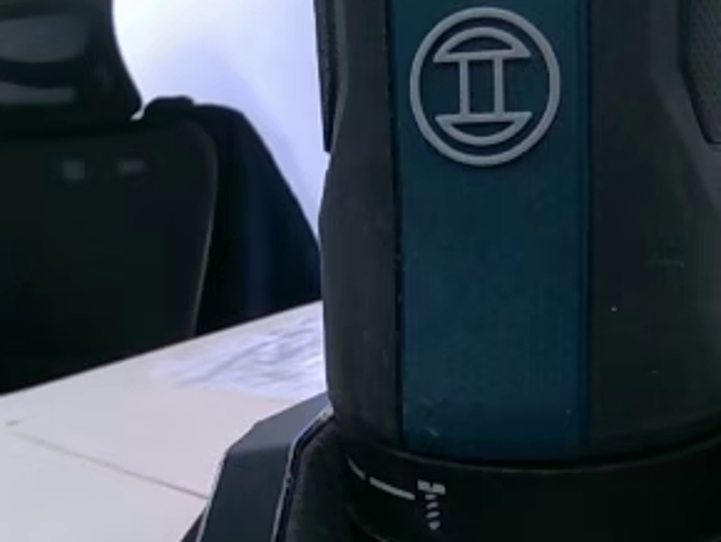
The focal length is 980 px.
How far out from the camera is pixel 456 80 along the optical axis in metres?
0.072

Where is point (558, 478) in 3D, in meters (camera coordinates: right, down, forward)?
(0.015, 0.016, 0.073)

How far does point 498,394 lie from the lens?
0.241 ft

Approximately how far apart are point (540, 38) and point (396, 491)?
1.45 inches

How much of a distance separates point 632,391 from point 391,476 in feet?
0.068

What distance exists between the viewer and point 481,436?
0.074 m

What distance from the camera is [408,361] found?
0.076m

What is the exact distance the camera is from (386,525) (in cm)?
8.0

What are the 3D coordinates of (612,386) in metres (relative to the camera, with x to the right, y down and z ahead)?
(0.019, 0.009, 0.072)

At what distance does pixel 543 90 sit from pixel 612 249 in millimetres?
13

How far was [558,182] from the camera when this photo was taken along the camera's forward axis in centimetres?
7.1

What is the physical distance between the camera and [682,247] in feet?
0.235

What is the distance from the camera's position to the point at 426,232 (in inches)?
2.92

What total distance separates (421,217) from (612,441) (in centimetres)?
2.2

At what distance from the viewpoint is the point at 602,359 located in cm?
7.2

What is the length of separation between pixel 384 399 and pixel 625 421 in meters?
0.019

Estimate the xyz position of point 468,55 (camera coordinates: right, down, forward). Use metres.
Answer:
(0.008, -0.015, 0.071)
